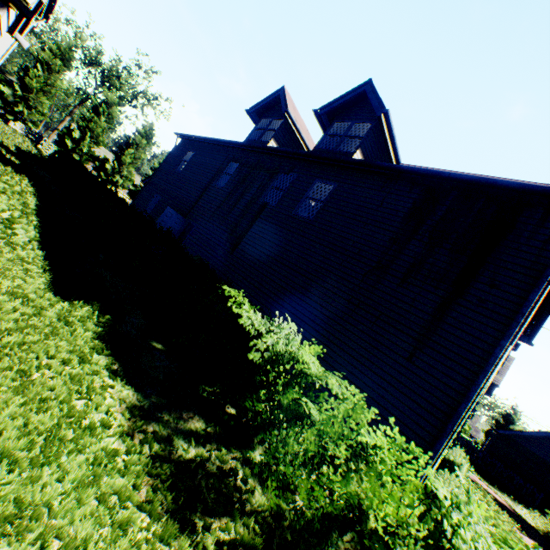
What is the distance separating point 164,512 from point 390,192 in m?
8.74

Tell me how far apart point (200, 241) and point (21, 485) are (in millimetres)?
11298

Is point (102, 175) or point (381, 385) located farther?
point (102, 175)

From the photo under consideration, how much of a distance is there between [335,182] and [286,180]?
2709mm

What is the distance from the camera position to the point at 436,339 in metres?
6.09

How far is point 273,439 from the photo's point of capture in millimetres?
3014

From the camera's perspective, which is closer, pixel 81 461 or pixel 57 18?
pixel 81 461

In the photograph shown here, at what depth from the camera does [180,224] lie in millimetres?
13844

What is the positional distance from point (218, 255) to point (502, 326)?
9.21 metres

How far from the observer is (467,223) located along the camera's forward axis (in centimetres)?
680

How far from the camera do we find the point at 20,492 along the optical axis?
1.65 meters

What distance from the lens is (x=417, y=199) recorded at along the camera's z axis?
7.77m

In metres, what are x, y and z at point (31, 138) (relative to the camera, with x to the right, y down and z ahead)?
(-31.17, -17.43, 35.19)

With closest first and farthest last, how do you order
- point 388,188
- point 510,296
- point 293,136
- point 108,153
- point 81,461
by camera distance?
point 81,461
point 510,296
point 388,188
point 293,136
point 108,153

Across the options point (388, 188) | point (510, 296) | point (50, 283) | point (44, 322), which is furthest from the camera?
point (388, 188)

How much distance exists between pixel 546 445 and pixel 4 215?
3650 cm

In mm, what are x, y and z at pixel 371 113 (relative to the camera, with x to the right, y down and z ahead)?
(3708, -6213, 10547)

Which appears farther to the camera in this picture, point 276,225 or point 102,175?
point 102,175

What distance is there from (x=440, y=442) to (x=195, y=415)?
4.77 meters

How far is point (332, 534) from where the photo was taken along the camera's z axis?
288 centimetres

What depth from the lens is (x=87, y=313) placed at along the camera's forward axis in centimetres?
359

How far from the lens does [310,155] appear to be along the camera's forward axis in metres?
10.4

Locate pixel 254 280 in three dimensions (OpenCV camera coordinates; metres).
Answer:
(-0.71, 0.20, 9.70)
